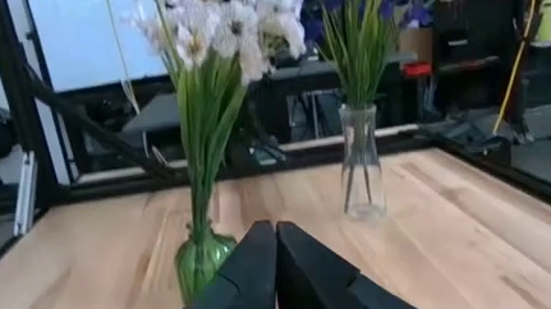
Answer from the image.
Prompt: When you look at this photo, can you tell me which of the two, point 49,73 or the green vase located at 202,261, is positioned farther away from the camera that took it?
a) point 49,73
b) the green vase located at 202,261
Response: a)

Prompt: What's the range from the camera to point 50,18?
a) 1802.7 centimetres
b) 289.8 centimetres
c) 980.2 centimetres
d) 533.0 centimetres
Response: b)

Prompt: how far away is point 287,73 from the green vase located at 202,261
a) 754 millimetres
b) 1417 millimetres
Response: a)

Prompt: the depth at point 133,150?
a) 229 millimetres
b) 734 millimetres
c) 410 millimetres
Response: b)

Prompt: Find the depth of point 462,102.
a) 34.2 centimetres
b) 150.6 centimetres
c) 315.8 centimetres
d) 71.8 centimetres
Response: c)

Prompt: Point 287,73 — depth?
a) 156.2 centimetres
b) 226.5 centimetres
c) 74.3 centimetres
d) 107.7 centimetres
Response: d)

